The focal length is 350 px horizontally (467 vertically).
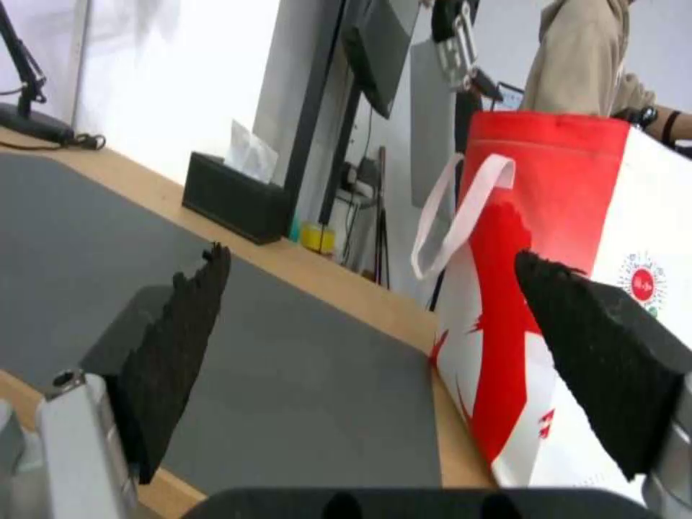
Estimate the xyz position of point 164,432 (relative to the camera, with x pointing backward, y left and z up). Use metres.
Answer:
(-0.088, 0.046, -0.032)

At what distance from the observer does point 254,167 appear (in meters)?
0.791

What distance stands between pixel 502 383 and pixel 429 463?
101 millimetres

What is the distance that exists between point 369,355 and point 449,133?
4.485ft

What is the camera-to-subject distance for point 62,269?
0.388 metres

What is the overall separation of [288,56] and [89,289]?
75.4 cm

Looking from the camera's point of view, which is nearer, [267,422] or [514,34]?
[267,422]

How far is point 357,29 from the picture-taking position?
0.989 metres

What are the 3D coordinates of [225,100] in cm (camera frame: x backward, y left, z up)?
(-89.9, 31.4, 31.0)

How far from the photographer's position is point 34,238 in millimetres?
418

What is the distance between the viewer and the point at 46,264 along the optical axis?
0.387 meters

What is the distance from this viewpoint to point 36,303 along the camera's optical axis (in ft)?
1.086

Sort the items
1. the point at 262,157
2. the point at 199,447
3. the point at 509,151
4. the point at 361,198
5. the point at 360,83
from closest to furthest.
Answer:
the point at 199,447 < the point at 509,151 < the point at 262,157 < the point at 360,83 < the point at 361,198

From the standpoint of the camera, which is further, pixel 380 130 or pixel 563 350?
pixel 380 130

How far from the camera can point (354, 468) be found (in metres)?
0.327

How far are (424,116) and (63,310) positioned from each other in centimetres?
181.0

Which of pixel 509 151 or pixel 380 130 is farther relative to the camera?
pixel 380 130

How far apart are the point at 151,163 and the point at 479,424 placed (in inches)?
38.06

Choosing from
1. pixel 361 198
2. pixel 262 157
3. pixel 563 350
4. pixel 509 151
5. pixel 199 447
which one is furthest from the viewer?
pixel 361 198

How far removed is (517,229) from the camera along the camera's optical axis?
0.339m

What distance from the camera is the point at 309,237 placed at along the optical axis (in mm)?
1284

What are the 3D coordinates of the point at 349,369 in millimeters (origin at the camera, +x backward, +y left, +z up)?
(-465, -3, -108)

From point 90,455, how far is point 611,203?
1.182 ft
